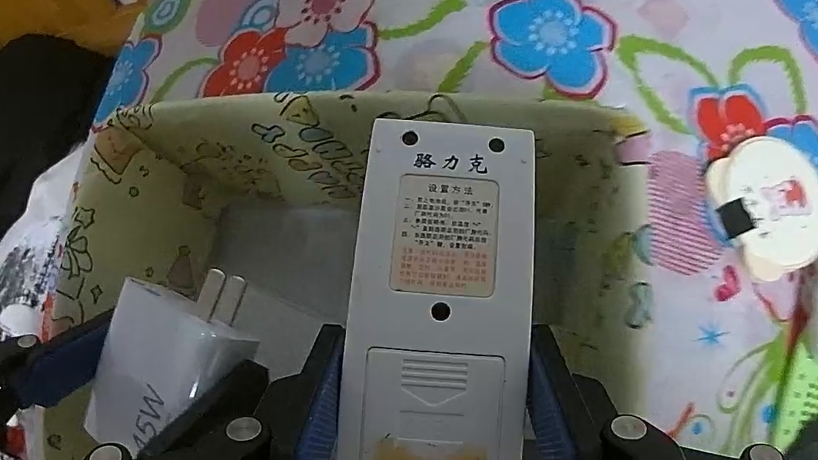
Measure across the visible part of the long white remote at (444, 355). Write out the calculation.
Real size ≈ 4.3 cm
Edges: (344, 348), (528, 361)
Size in the image = √((528 − 344)² + (361 − 348)²) = 184 px
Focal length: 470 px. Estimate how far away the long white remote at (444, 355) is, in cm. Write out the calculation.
Depth = focal length × real size ÷ size in the image = 470 × 4.3 ÷ 184 = 11.0 cm
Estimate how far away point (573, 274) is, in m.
0.164
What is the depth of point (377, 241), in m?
0.114
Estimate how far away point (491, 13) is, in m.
0.262
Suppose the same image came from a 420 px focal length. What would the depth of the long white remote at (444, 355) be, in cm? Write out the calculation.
Depth = focal length × real size ÷ size in the image = 420 × 4.3 ÷ 184 = 9.8 cm
